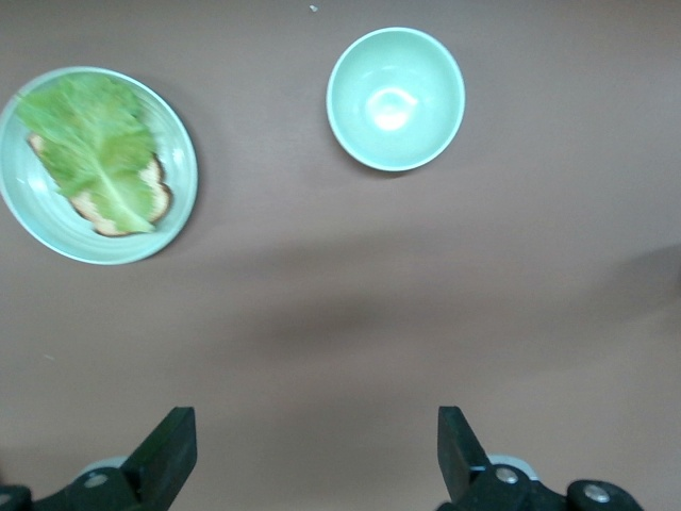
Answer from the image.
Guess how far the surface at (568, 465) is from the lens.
546 millimeters
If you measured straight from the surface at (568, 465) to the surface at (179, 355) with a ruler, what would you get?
525 millimeters
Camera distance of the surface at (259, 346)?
495 millimeters
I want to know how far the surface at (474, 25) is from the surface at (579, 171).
206 millimeters
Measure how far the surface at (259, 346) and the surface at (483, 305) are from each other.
276 millimeters
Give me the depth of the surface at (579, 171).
479 millimeters
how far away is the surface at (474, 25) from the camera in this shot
445 millimeters
